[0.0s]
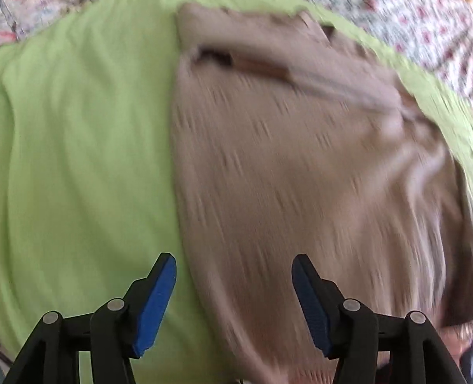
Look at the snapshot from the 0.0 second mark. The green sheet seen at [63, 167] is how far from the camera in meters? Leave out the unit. 0.146
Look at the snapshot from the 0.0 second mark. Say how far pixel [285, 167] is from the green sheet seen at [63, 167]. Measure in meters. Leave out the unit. 0.174
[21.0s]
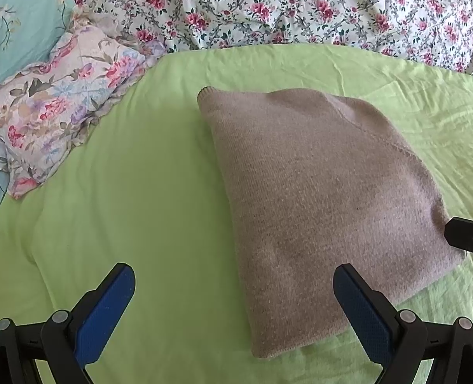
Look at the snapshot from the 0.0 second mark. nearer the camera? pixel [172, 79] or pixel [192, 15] pixel [172, 79]
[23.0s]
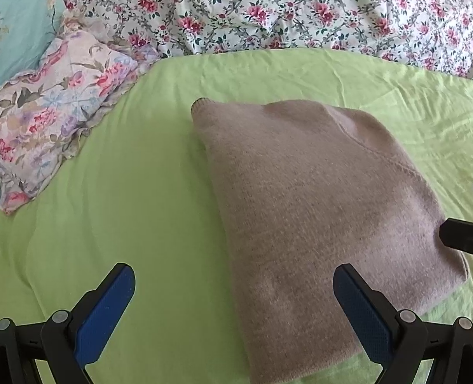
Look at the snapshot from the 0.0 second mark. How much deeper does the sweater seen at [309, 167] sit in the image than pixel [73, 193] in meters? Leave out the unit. 0.052
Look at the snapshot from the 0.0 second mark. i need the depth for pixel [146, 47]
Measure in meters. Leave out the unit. 0.238
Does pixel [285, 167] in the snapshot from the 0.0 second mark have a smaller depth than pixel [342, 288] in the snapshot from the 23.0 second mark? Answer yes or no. no
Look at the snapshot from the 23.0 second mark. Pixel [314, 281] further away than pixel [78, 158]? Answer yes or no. no
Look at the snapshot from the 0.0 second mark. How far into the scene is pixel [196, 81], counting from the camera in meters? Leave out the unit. 0.214
